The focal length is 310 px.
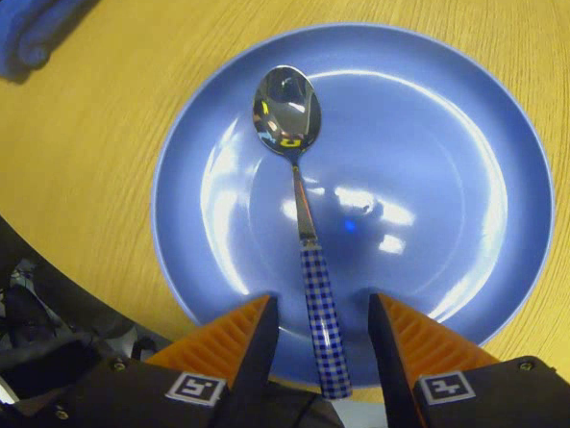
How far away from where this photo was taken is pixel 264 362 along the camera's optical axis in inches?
4.55

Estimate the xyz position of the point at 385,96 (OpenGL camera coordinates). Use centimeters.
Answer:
(5.5, 7.4, -15.5)

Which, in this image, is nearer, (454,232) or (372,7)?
(454,232)

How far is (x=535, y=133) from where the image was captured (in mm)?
122

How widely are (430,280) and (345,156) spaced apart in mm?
88

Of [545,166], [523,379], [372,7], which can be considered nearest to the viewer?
[523,379]

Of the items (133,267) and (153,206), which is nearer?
(153,206)

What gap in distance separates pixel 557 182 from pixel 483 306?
4.30 inches

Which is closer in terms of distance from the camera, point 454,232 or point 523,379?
point 523,379

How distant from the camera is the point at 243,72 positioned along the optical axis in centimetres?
14.5

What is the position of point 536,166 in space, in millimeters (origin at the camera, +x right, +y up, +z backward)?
(134, 25, -127)

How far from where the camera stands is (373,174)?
0.16 m

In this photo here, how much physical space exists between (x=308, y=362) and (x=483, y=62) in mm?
238

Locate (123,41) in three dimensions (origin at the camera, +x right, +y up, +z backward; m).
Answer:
(-0.141, 0.153, -0.197)

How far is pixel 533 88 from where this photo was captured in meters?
0.15

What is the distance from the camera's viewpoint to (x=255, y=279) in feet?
0.53

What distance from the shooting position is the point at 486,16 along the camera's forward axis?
157 mm

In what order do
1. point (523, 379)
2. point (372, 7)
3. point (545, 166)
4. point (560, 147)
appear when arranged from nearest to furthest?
1. point (523, 379)
2. point (545, 166)
3. point (560, 147)
4. point (372, 7)

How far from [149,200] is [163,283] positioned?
0.190ft

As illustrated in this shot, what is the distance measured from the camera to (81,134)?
7.73 inches

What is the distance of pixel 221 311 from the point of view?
0.15m

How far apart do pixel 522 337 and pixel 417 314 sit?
0.370ft

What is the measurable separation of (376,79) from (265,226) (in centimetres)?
11.1
